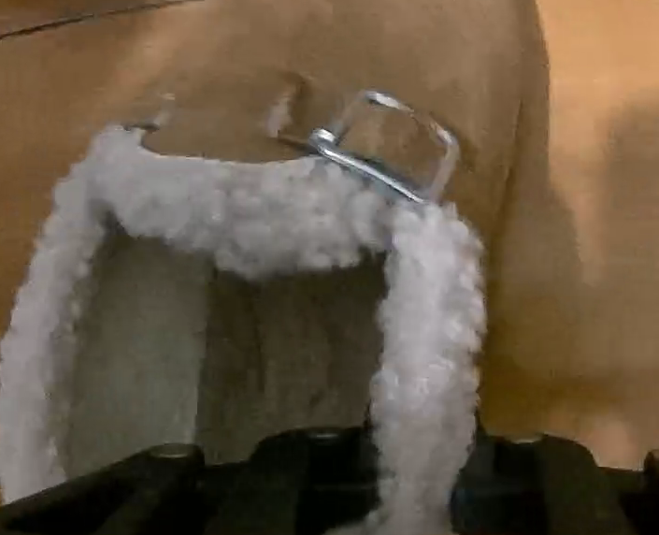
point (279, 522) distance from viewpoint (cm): 7.7
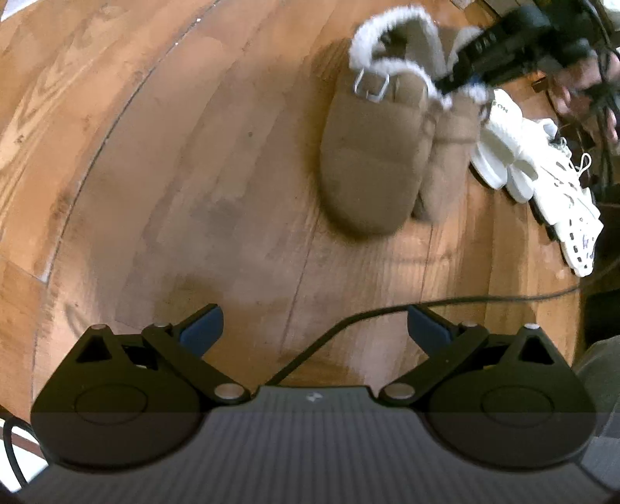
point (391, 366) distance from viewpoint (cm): 26.6
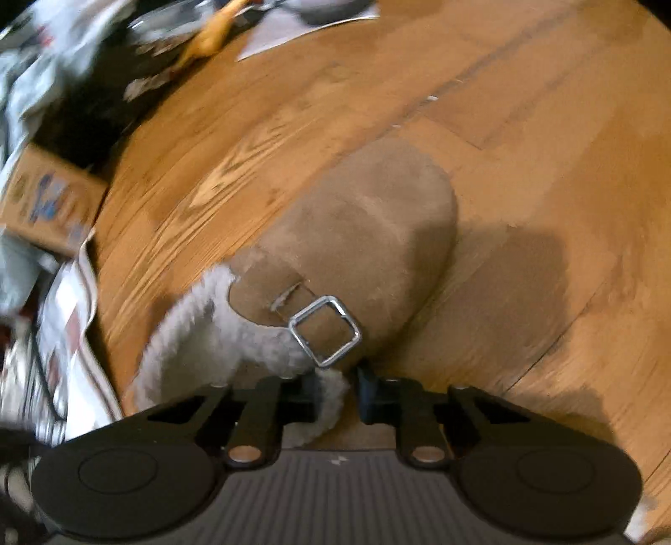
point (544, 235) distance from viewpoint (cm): 15.7
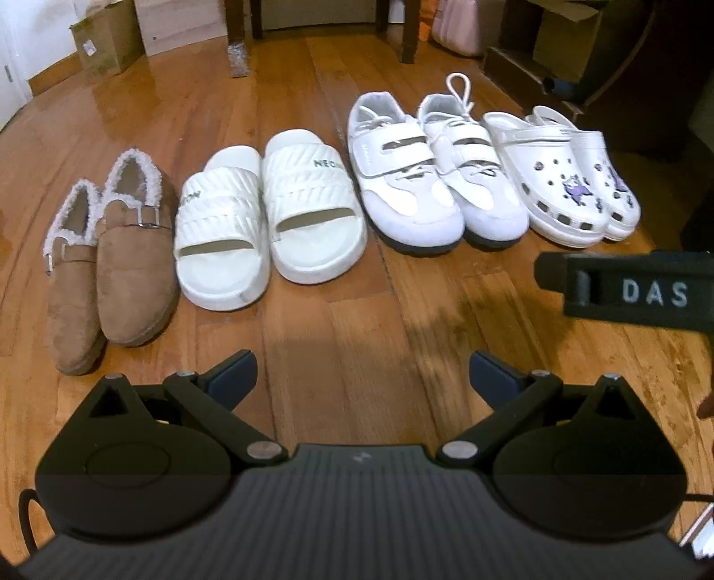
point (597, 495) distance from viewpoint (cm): 4.1
